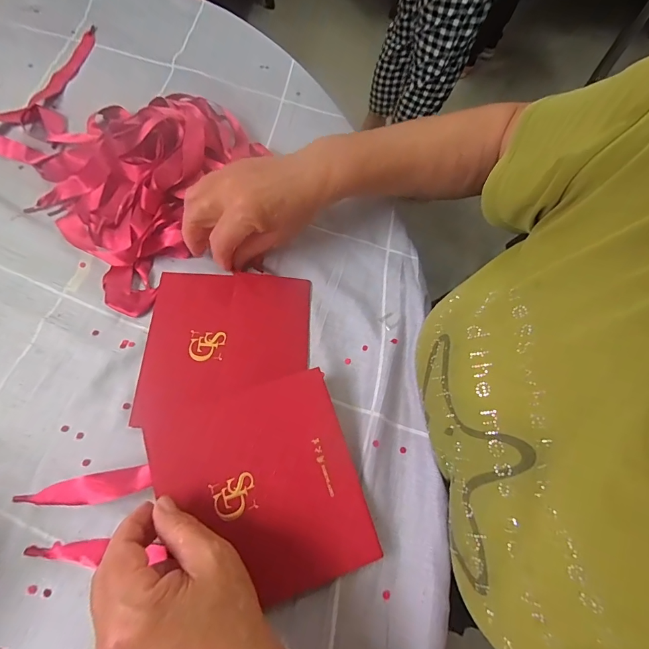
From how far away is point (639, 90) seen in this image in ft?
0.639

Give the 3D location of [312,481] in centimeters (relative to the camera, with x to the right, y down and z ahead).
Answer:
(-0.9, 11.4, 27.7)

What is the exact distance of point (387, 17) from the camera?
6.549 feet

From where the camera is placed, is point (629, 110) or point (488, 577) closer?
point (629, 110)

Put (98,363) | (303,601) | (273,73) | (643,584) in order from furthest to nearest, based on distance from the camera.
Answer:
1. (273,73)
2. (98,363)
3. (303,601)
4. (643,584)

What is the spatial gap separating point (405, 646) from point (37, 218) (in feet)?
1.614

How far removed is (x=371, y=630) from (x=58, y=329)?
347mm

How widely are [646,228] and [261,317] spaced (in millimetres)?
266

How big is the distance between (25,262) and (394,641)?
0.449 metres

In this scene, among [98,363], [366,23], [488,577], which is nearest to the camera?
[488,577]

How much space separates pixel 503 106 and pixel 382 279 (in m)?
0.192

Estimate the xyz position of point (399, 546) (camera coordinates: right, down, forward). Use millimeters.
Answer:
(55, 161, 278)

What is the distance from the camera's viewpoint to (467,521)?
0.252 meters

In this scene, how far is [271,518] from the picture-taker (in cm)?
26.7

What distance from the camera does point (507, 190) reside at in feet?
0.929

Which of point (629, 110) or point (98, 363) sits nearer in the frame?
point (629, 110)

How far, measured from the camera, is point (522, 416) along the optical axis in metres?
0.232

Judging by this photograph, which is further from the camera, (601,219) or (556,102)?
(556,102)

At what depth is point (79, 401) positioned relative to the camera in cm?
31.4

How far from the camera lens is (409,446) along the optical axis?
306 millimetres

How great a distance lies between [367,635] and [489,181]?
348 mm

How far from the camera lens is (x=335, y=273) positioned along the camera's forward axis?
1.183ft

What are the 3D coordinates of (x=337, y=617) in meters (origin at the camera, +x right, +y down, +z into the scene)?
(0.009, 0.201, 0.265)
